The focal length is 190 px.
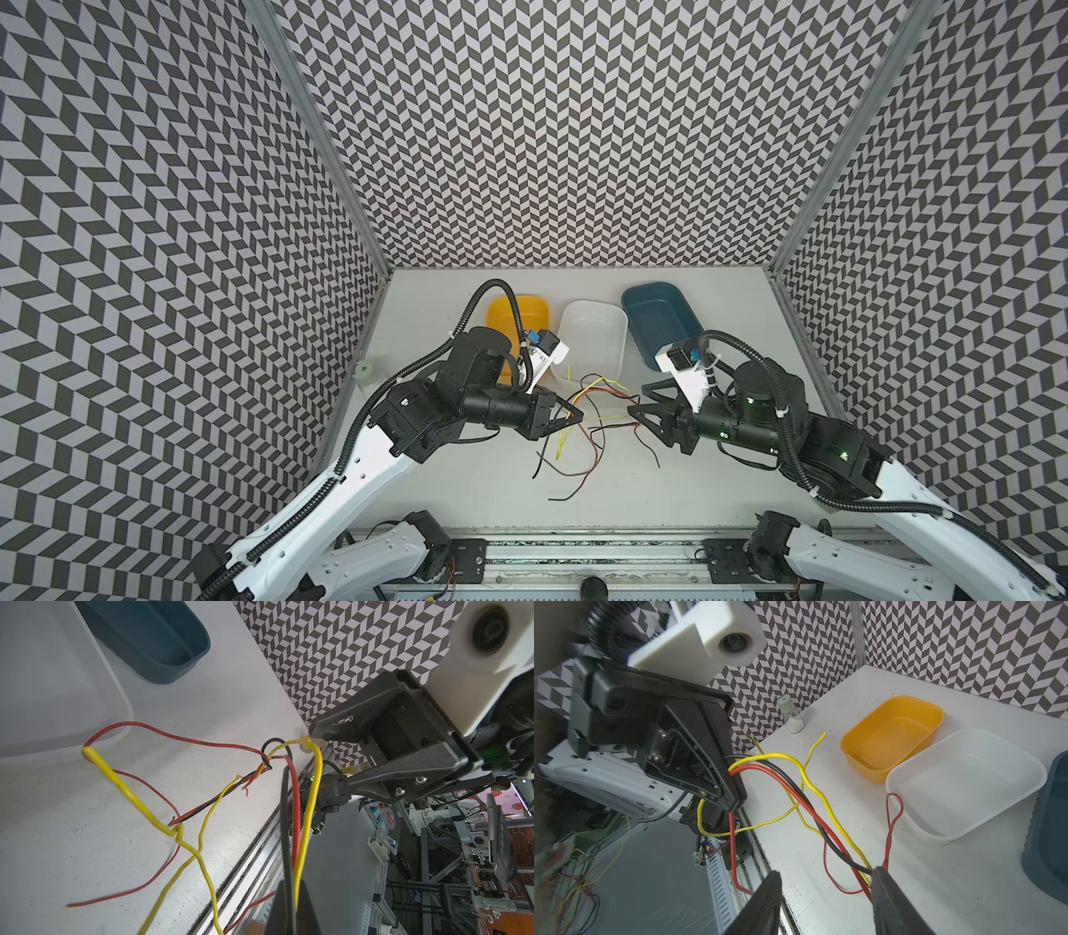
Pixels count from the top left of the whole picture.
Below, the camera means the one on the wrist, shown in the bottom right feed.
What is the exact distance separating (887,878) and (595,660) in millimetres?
195

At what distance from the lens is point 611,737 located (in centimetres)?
12.7

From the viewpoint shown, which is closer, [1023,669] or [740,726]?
[1023,669]

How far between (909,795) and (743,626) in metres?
0.429

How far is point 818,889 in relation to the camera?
37.8cm

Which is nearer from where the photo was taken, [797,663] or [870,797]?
[870,797]

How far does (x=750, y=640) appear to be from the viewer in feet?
0.385

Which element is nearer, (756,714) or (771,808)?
(771,808)

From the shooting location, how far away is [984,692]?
1.730 feet

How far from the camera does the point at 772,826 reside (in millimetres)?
505

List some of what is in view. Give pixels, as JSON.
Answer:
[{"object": "strands", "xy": [765, 755]}]

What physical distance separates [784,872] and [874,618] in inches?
32.75

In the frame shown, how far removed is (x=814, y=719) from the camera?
2.510 ft

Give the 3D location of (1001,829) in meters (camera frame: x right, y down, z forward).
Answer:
(0.340, 0.095, 0.342)

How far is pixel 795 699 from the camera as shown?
78.0 centimetres

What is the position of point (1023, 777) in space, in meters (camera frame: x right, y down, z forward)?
(0.379, 0.005, 0.340)

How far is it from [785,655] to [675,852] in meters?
0.710

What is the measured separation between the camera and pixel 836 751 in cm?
61.9
